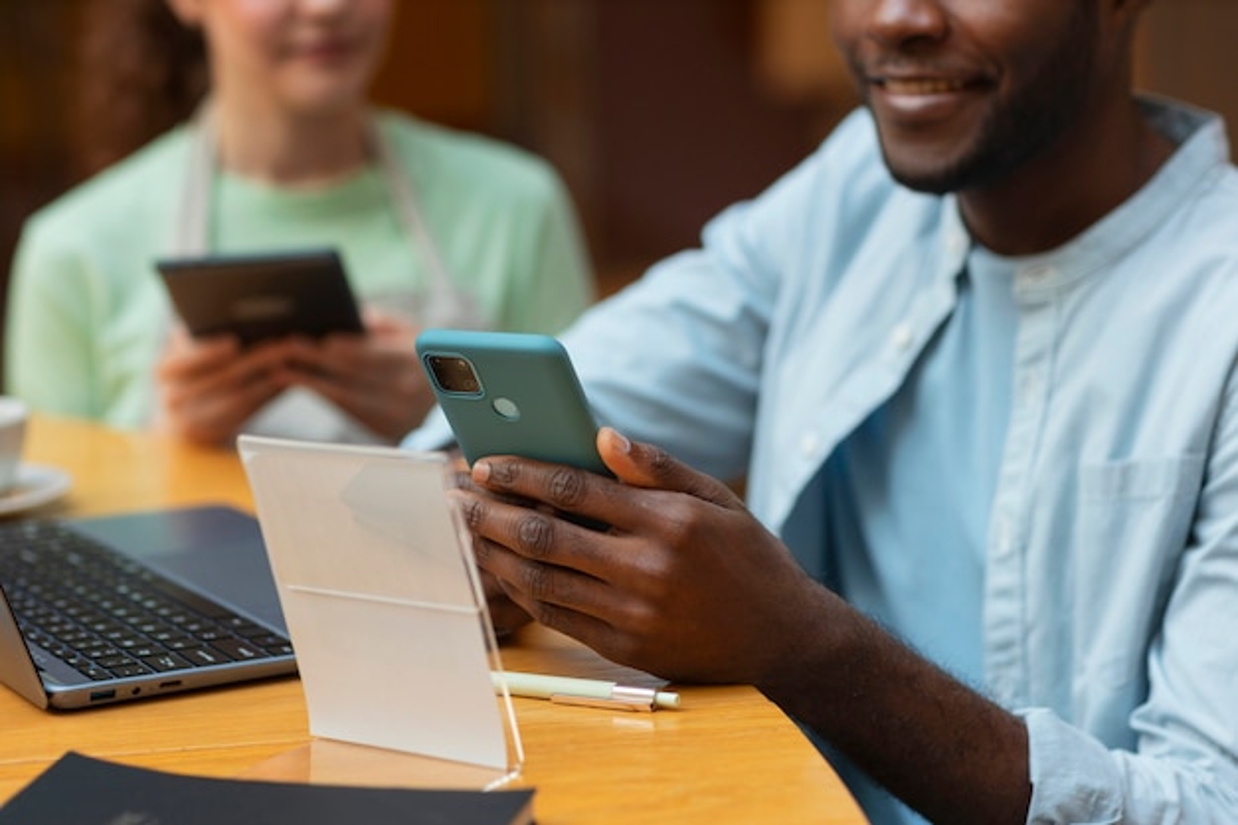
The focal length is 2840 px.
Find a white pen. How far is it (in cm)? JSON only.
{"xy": [584, 691], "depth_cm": 141.1}
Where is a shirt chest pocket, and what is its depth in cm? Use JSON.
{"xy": [1128, 558], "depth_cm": 162.7}
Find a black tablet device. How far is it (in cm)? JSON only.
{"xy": [262, 293], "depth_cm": 210.3}
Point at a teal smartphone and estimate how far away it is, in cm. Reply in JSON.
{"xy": [511, 396], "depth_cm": 136.7}
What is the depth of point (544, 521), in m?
1.397
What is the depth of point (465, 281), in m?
2.602
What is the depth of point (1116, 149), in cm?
176.3
